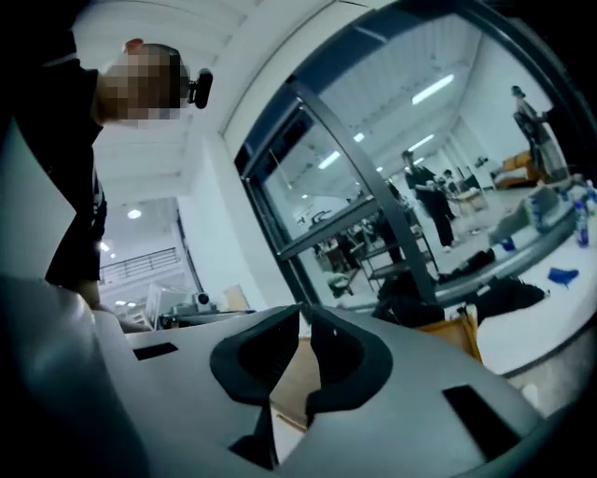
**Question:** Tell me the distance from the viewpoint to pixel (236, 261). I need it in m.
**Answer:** Looks like 1.065 m.

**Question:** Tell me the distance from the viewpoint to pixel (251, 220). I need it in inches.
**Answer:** 44.5 in, roughly.

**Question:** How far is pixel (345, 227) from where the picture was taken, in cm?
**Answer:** Pixel (345, 227) sits about 75.3 cm away.

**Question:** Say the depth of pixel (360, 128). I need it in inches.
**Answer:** 96.9 in from the camera.

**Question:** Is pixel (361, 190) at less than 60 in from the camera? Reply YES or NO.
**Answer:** YES

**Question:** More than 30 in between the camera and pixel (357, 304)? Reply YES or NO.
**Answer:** YES

